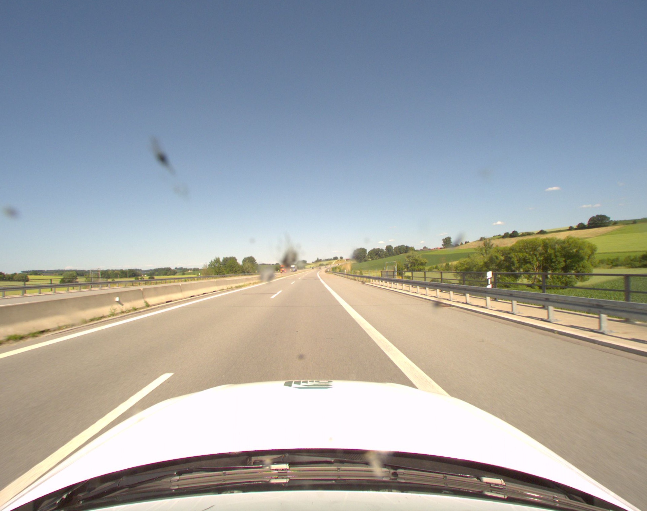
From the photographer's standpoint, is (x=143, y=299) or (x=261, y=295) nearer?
(x=143, y=299)

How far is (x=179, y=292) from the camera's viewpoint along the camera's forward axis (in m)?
15.4

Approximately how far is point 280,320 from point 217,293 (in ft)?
42.6

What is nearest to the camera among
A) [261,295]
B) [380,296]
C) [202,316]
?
[202,316]

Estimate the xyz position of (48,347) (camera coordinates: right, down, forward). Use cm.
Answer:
(-573, 189, 575)

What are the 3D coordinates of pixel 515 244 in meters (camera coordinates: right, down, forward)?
(49.97, -2.70, 82.13)

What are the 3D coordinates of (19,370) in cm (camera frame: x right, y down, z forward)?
(-485, 181, 435)

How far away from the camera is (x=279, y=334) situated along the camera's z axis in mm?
7043

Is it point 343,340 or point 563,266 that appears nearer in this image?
point 343,340

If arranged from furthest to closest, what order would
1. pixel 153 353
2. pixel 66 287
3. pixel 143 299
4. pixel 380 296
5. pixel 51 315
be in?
pixel 66 287
pixel 380 296
pixel 143 299
pixel 51 315
pixel 153 353

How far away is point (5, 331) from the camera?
6.22 meters

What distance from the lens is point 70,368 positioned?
177 inches

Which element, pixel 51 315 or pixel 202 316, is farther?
pixel 202 316

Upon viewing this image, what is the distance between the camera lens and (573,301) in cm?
724

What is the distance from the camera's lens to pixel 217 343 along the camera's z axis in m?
6.03

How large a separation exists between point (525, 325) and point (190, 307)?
11823mm

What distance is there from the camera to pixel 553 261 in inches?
3132

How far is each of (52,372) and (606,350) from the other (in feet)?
30.4

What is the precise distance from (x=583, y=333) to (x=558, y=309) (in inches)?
127

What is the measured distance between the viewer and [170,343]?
20.1ft

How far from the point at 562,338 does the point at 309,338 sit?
5329 mm

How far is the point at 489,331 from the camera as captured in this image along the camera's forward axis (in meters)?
7.28

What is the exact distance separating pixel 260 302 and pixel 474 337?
32.1ft
